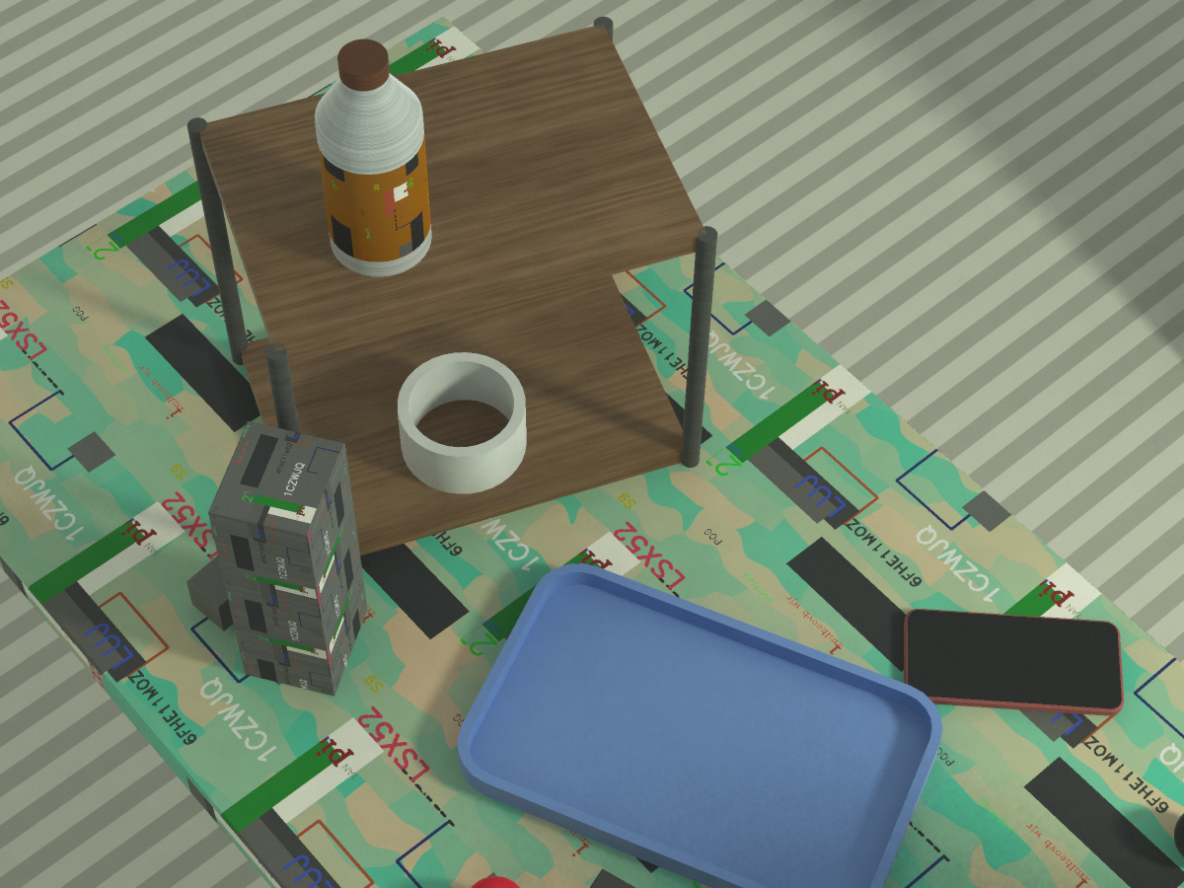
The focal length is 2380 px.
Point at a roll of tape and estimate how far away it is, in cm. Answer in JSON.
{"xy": [459, 385], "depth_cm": 175.6}
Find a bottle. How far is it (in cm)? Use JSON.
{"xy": [373, 165], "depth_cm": 143.6}
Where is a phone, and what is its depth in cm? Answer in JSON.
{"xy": [1014, 661], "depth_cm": 165.7}
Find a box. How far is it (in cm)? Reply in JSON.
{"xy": [290, 556], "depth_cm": 150.3}
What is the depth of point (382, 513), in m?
1.714
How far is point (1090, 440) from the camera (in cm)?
266.4
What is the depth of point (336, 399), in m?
1.771
